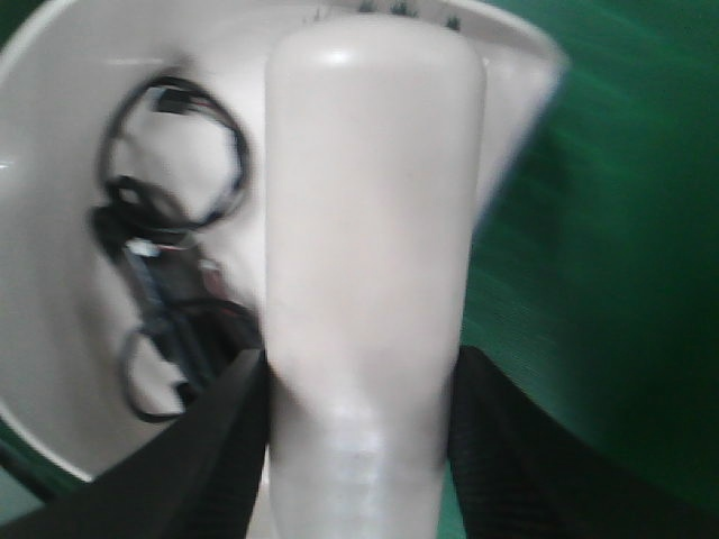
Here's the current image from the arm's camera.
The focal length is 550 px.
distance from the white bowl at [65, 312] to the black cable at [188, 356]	62 mm
